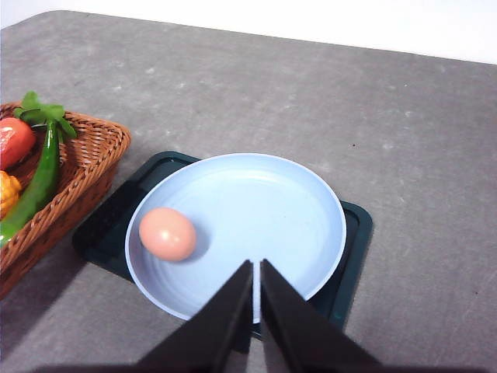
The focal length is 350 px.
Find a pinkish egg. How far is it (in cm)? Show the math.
Pixel: (168, 236)
Opposite edges: (142, 217), (193, 251)
Apparent size = √((193 - 142)² + (251 - 217)²) = 61 px
Real size ≈ 5.3 cm
Depth = focal length · real size / apparent size = 350 · 5.3 / 61 = 30.4 cm
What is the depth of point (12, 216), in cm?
32.3
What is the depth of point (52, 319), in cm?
29.6
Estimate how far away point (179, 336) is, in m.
0.075
